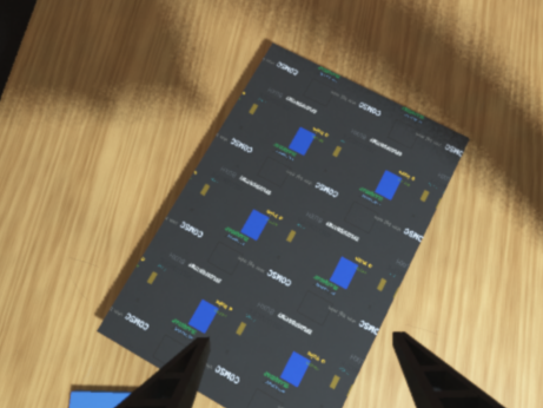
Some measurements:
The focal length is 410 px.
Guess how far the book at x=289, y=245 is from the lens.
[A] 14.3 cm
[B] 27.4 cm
[B]
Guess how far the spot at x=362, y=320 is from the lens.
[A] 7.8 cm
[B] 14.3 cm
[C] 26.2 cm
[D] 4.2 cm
[C]
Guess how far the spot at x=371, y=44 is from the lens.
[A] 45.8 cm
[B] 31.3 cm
[B]
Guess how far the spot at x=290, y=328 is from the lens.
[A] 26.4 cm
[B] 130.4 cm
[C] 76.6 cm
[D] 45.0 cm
[A]
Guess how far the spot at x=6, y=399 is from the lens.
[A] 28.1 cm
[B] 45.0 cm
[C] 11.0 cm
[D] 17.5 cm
[A]
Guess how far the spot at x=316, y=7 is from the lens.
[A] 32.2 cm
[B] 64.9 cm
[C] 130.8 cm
[A]
